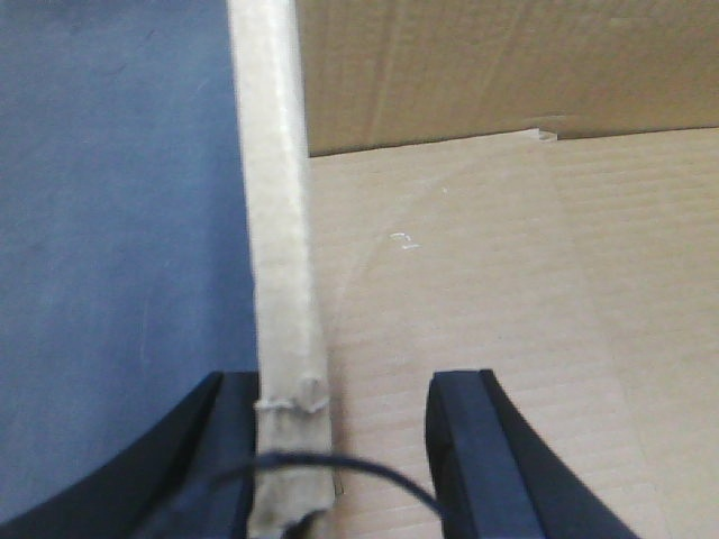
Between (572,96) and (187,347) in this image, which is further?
(187,347)

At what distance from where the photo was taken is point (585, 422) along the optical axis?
0.267 meters

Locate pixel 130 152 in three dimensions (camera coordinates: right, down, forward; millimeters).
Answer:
(-218, -95, 567)

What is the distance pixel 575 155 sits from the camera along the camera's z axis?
0.330 metres

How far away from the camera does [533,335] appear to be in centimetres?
28.1

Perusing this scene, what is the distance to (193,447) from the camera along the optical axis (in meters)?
0.083

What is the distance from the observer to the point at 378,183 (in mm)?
313

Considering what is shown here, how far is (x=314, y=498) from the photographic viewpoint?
3.20 inches

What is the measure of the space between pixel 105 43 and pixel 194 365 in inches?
16.76

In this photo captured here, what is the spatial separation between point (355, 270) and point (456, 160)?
88 mm

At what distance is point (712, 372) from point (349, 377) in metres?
0.179

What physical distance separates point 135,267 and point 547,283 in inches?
14.15

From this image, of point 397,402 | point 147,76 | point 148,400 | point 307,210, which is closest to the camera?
point 307,210

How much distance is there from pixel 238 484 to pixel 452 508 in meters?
0.030

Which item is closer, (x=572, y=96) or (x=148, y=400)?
(x=572, y=96)

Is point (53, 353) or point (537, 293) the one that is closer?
point (537, 293)

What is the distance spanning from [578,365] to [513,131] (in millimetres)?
136

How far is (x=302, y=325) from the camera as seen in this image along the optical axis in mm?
85

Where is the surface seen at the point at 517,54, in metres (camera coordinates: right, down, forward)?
(0.079, -0.088, 0.258)

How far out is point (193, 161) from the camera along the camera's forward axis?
51.8cm

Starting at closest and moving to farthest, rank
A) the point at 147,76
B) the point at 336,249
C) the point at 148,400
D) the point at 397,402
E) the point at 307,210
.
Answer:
the point at 307,210 < the point at 397,402 < the point at 336,249 < the point at 148,400 < the point at 147,76

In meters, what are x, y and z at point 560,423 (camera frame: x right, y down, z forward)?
(0.102, 0.085, 0.267)

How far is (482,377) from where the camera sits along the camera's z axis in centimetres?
9.9
